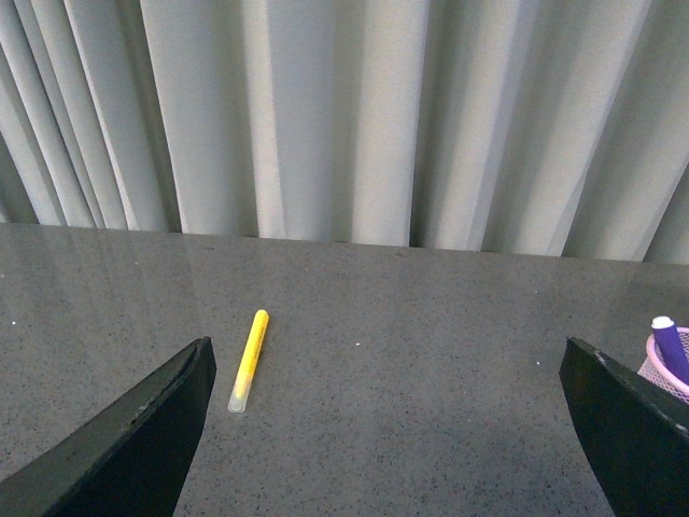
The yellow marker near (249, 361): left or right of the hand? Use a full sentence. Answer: Measured against the claw, the yellow marker near (249, 361) lies left.
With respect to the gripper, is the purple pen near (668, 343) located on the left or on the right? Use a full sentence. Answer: To line up with the purple pen near (668, 343), the gripper must shift right.
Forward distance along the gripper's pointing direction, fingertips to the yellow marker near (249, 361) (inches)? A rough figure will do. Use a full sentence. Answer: Only counting the approach direction, the yellow marker near (249, 361) is forward of the fingertip plane by 10 inches.
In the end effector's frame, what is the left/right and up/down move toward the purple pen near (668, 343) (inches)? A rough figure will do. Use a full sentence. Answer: It's 10 inches right and 6 inches down in the gripper's frame.
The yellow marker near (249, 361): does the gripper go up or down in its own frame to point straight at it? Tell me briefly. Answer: Go down.
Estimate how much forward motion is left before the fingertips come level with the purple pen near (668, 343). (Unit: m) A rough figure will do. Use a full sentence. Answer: Projected onto the approach axis, the distance from the fingertips to the purple pen near (668, 343) comes to 0.19 meters.
